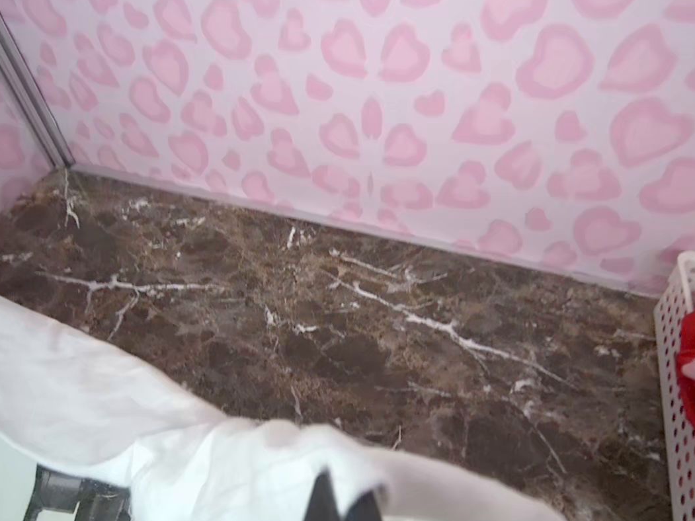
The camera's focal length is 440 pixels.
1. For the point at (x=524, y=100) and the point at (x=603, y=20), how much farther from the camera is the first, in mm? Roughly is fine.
about 71 millimetres
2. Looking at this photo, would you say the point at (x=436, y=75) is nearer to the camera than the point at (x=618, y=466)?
no
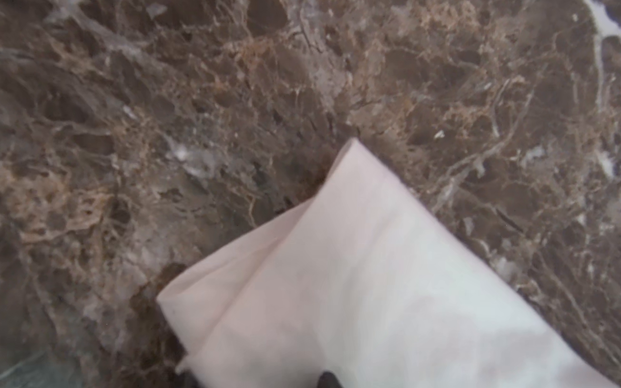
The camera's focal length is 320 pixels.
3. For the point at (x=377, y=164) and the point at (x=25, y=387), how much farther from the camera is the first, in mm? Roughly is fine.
about 47 millimetres
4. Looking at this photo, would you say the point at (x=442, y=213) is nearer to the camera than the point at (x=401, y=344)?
no
